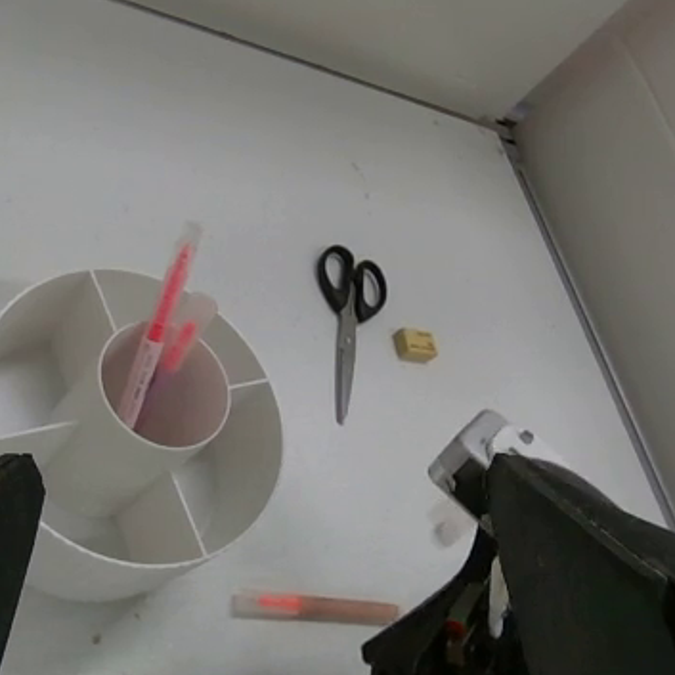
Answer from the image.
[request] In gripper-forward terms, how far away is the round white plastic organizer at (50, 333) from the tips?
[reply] around 181 mm
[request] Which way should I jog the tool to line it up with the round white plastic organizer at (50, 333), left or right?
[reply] left
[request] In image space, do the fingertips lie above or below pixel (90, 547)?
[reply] above
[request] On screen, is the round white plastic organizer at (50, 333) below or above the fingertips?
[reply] above
